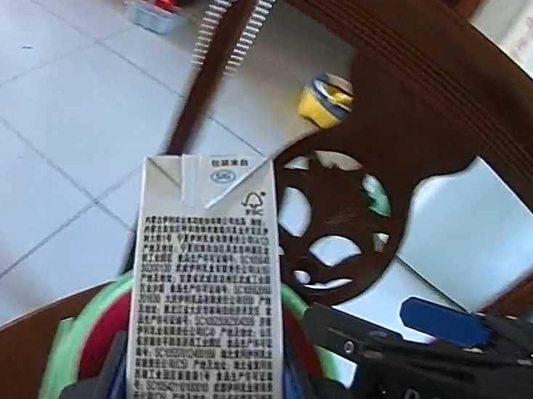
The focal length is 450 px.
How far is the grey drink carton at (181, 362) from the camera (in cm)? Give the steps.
Real size ≈ 3.6 cm
Edges: (127, 361), (282, 365)
Size in pixels = √((282 - 127)² + (365 - 361)²) = 155 px
Distance from the camera = focal length × real size / size in pixels = 450 × 3.6 / 155 = 10.5 cm
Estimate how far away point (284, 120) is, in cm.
174.9
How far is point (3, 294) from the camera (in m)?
0.994
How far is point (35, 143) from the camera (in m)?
1.287
